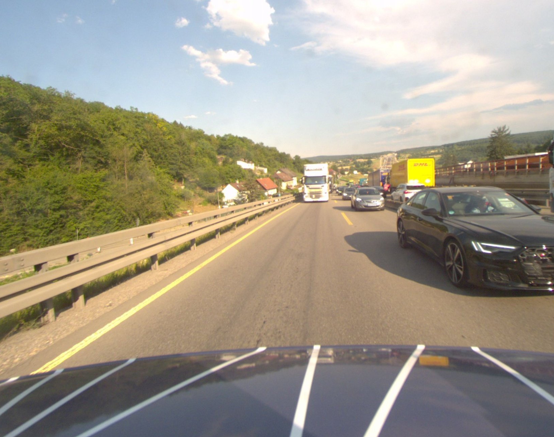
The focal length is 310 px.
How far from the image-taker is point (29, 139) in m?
59.3

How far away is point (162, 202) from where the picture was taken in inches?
2915

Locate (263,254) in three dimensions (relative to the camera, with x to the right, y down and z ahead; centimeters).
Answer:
(-25, 91, 804)

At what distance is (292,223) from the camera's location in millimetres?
14418

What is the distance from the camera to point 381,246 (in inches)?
317

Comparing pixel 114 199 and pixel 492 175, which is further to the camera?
pixel 114 199

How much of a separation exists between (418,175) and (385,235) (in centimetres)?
2137

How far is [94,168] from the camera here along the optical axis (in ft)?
214

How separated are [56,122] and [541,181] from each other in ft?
232

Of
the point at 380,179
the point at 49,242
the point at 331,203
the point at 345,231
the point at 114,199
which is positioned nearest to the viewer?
the point at 345,231

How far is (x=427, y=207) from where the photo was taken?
692cm

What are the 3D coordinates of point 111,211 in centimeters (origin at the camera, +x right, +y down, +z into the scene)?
(-2669, -147, 5573)

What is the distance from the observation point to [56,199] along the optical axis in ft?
156

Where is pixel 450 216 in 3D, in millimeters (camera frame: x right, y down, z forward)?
(4218, -28, 6922)

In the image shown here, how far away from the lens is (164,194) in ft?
243

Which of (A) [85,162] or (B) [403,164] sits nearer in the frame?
(B) [403,164]

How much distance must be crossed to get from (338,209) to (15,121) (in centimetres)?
7574

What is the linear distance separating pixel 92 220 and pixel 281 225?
48173 millimetres

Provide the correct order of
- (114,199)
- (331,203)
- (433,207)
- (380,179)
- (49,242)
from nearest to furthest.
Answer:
(433,207) < (331,203) < (380,179) < (49,242) < (114,199)

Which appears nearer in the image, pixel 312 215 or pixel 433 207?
pixel 433 207

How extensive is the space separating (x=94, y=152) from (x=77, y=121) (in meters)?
7.19

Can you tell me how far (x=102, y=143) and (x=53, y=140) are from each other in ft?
24.8

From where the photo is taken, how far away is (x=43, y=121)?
211ft
